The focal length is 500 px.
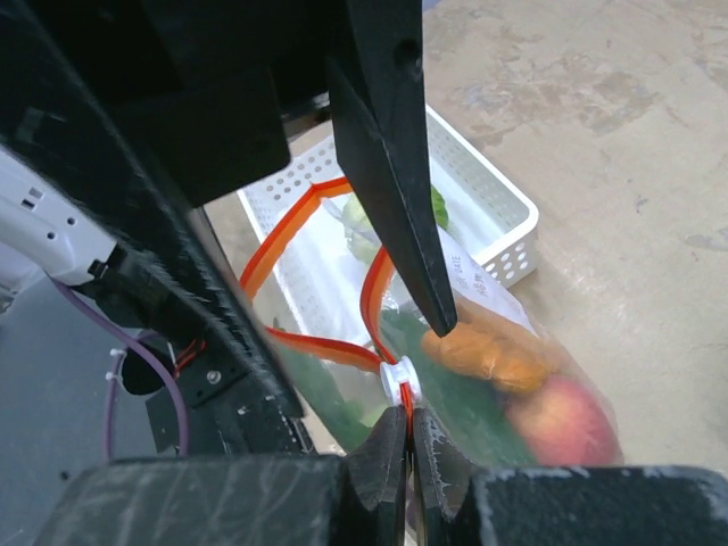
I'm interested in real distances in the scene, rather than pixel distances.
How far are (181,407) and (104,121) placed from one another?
396mm

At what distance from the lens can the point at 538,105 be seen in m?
0.545

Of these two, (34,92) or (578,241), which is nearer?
(34,92)

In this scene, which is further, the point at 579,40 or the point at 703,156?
the point at 579,40

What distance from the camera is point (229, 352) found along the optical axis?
534 mm

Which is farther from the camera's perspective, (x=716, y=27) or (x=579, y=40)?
(x=579, y=40)

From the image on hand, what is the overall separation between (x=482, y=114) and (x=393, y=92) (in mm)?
495

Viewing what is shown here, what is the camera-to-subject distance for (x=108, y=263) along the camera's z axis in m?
0.442

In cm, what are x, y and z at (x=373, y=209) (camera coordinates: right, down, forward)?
(0.3, -2.0, 15.5)

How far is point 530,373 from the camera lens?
23.2 cm

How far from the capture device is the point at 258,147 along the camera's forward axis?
0.152 meters

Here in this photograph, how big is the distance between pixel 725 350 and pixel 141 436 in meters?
0.535

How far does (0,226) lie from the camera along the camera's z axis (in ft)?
1.295

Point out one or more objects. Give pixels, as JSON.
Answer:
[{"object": "zipper", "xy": [292, 228]}]

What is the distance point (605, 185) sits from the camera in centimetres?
45.4

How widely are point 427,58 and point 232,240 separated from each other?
1.176 feet

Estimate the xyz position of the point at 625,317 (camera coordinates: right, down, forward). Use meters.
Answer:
(0.214, 0.037, 0.383)

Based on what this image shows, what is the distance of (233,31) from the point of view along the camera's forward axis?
0.380ft
